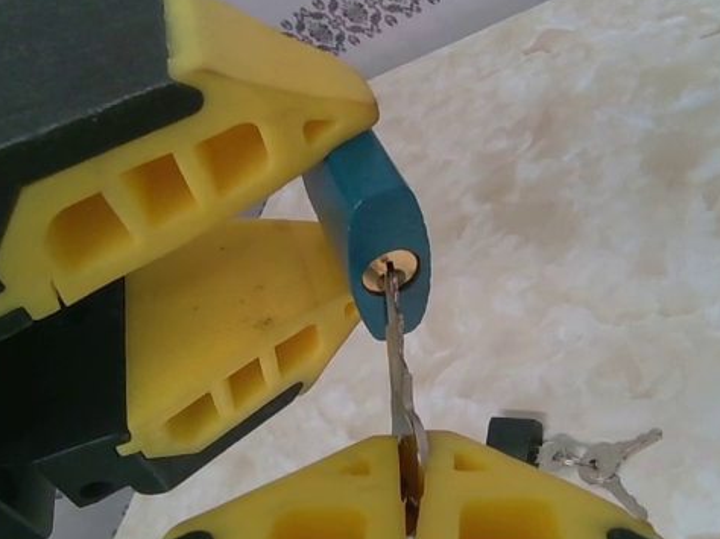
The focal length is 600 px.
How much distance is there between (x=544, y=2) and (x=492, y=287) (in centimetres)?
30.9

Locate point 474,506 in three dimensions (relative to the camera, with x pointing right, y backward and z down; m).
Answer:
(0.014, -0.071, 0.028)

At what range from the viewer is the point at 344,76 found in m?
0.10

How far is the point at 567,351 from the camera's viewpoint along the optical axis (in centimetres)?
33.0

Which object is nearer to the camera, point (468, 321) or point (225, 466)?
point (468, 321)

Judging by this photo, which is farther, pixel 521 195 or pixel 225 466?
pixel 225 466

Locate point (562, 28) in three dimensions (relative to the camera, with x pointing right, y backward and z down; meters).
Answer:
(0.169, -0.478, -0.201)

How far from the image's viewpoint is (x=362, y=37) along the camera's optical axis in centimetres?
66.2

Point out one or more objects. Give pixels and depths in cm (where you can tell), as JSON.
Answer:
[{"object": "key", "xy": [398, 365]}, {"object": "padlock", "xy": [378, 228], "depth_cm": 9.7}]

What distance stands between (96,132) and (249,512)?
0.05m

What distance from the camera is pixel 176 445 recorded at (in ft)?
0.39

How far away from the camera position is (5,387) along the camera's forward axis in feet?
0.38

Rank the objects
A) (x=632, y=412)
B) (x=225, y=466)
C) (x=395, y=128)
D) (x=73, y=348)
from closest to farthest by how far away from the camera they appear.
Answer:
(x=73, y=348) < (x=632, y=412) < (x=225, y=466) < (x=395, y=128)

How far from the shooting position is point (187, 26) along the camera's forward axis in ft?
0.29

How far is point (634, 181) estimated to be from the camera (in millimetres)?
352

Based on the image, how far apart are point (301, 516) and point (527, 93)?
1.492 feet

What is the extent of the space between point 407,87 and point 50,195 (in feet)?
1.90

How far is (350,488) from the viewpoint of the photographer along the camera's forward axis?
75mm
